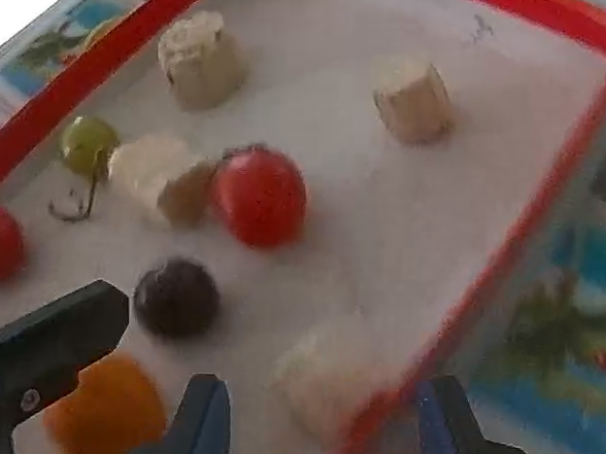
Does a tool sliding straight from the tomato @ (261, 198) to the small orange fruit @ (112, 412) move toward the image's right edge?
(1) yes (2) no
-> (2) no
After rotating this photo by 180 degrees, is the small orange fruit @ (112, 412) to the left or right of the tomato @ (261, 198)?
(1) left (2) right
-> (2) right
